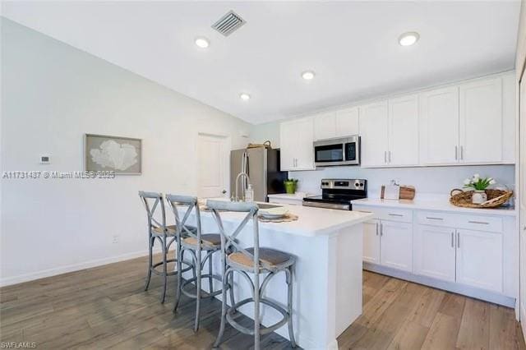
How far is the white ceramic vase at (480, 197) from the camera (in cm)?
258.8
